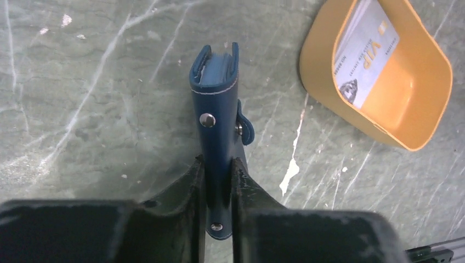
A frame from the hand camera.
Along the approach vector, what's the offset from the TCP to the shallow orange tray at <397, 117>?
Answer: Projected onto the approach axis, the distance from the fingertips to the shallow orange tray at <397, 117> comes to 119 mm.
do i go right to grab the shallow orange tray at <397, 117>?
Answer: yes
